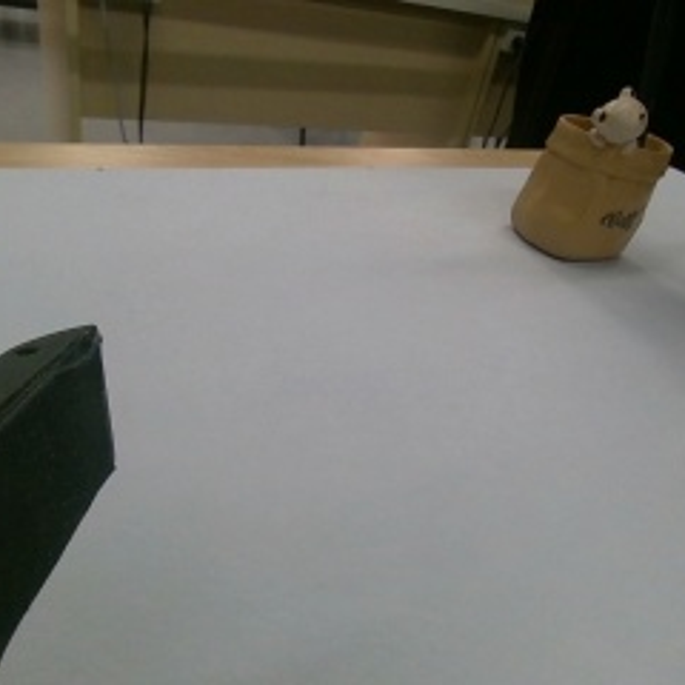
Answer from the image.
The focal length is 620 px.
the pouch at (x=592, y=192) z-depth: 38.3 centimeters
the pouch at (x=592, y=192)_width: 7.2 centimeters
